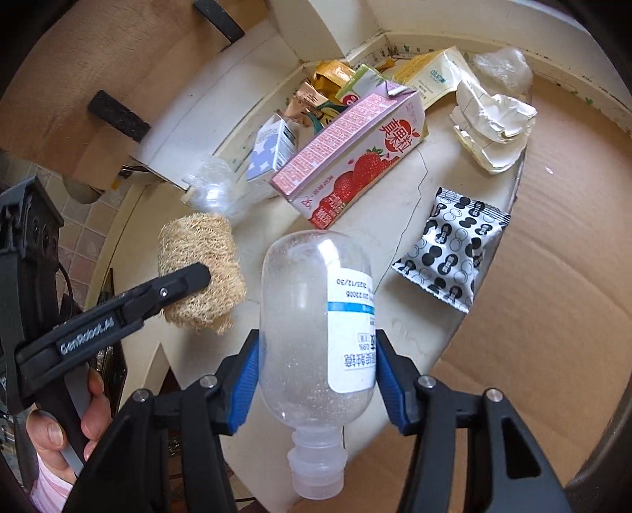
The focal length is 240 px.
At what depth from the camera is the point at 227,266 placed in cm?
16.4

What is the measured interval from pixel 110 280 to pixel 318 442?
748mm

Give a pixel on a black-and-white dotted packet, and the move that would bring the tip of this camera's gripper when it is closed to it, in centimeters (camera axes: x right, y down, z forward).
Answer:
(450, 252), offset (7.9, -4.8, 0.0)

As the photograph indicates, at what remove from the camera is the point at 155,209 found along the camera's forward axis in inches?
17.62

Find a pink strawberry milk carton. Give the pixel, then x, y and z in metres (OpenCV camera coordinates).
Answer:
[348,158], at (0.022, -0.078, 0.153)

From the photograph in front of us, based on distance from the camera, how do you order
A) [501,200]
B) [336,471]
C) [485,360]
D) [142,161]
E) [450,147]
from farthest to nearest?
[142,161], [450,147], [501,200], [485,360], [336,471]

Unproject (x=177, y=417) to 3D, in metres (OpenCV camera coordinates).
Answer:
(-0.046, 0.049, 0.060)

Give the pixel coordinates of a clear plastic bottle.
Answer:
[312, 300]

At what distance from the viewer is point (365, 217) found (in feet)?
0.60

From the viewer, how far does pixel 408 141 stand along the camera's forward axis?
16.7 cm

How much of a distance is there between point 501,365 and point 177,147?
371 millimetres

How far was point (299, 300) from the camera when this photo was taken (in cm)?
9.6

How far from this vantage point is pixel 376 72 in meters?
0.19

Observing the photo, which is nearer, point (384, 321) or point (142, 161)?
point (384, 321)

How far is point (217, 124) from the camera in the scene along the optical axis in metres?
0.25

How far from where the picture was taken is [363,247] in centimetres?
17.7

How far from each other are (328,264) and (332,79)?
0.25 m

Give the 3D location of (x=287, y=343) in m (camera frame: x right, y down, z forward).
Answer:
(-0.012, 0.029, 0.093)

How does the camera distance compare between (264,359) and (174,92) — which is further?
(174,92)

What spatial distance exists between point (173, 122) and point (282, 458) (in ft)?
1.20
